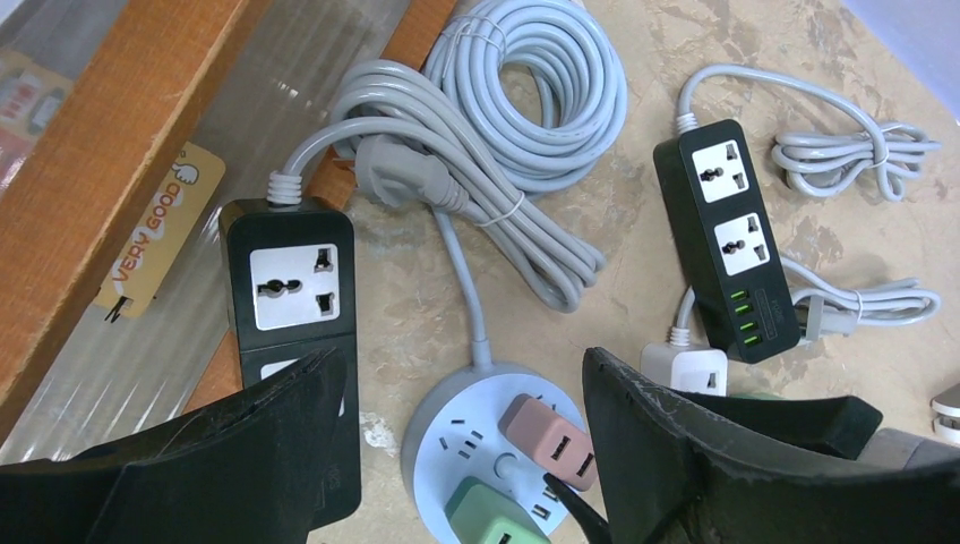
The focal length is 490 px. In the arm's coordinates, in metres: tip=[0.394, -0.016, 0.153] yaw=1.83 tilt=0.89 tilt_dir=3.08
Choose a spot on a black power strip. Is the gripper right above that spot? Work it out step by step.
Black power strip: pixel (728, 252)
Spot straight below the gripper: (384, 319)
Offset right in the picture ≈ 0.219 m
Offset up in the picture ≈ 0.041 m
Picture right, in the arm's axes = (cos(yaw), sin(yaw)) = (cos(1.83), sin(1.83)) = (-0.256, 0.967)
Picture up, in the arm's axes = (-sin(yaw), cos(yaw)) = (-0.967, -0.256)
Move = offset right × picture right + offset up × picture up = 0.219 × (-0.256, 0.967) + 0.041 × (-0.967, -0.256) = (-0.096, 0.201) m
Target = tip + move = (0.394, -0.016) + (-0.096, 0.201) = (0.298, 0.185) m
Length of the move = √((-0.096)² + 0.201²) = 0.223 m
Lined up (within 0.02 m)? 0.223 ≥ 0.02, so no
